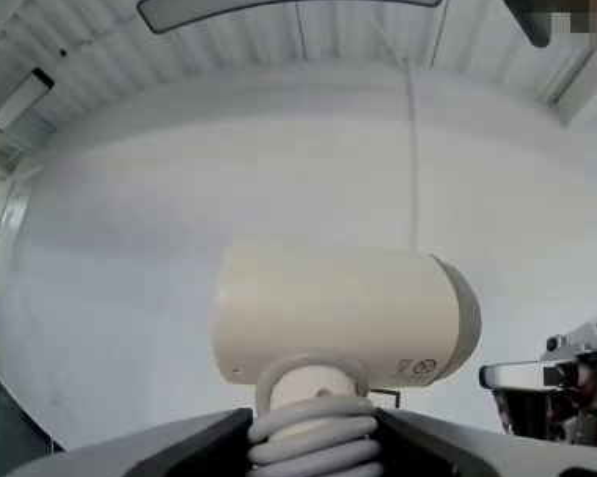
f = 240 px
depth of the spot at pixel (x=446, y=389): 595 mm.
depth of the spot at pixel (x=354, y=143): 1035 mm.
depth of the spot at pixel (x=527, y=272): 697 mm.
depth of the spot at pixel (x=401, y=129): 1031 mm.
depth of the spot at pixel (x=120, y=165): 1332 mm.
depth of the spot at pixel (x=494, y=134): 960 mm.
